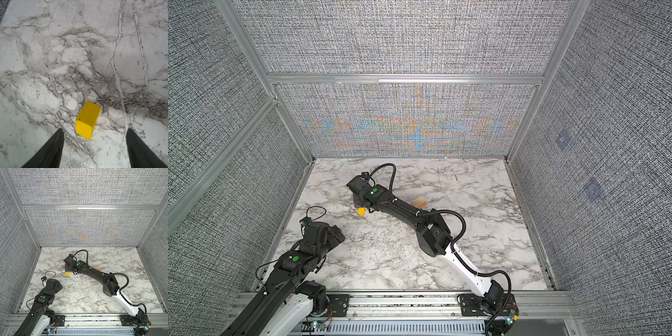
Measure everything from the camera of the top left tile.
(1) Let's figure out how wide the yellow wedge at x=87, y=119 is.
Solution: 3.2 cm.
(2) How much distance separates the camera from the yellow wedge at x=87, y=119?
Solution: 14.9 cm.
